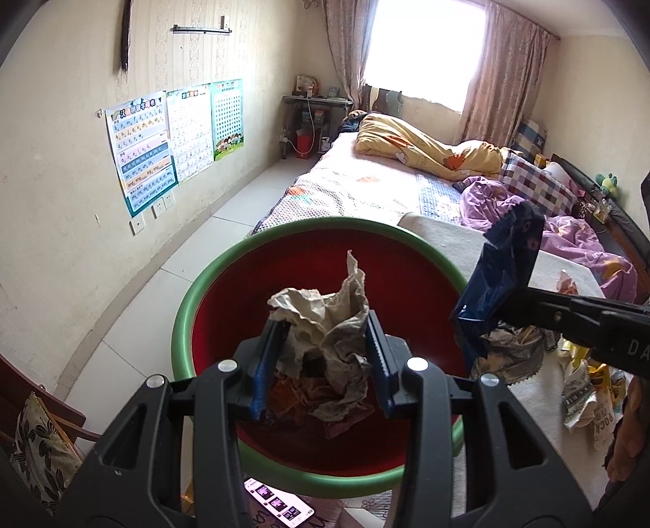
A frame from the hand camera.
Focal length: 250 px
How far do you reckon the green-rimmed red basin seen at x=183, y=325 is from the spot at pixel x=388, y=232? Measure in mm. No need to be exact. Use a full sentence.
Going straight from the green-rimmed red basin seen at x=183, y=325 to the spot at pixel x=388, y=232 covers 197 mm.
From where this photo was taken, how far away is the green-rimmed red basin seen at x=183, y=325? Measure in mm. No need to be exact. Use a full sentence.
The green-rimmed red basin seen at x=183, y=325 appears at a camera distance of 136 mm.
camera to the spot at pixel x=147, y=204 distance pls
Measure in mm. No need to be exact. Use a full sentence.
Relative to the camera, the spot at pixel x=147, y=204 sits at a depth of 1077 mm.
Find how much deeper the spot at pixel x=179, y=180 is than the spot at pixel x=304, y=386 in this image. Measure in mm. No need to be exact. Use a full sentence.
The difference in camera distance, the spot at pixel x=179, y=180 minus the spot at pixel x=304, y=386, is 1179 mm.
